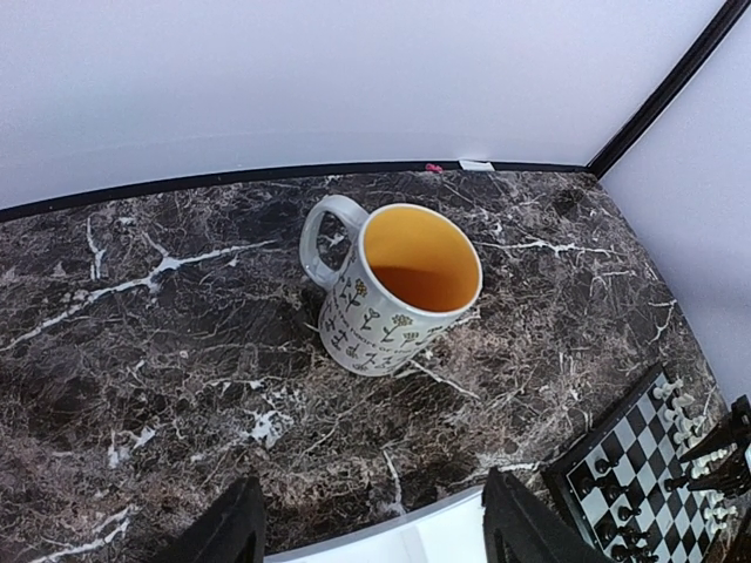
The side offset from the fingertips to the black pawn at (624,513) works out to 26.5 cm right.
The forward offset of the board at (635,436) from the gripper's fingertips along the gripper's axis is 20.3 cm.
To point right at the black pawn at (624,513), the image-frame shift for the gripper is down.
The mug lies roughly 24.0 cm from the fingertips.
The black pawn at (624,513) lies at roughly 30.9 cm from the camera.
To grasp the board at (635,436), the jaws have to slide right.
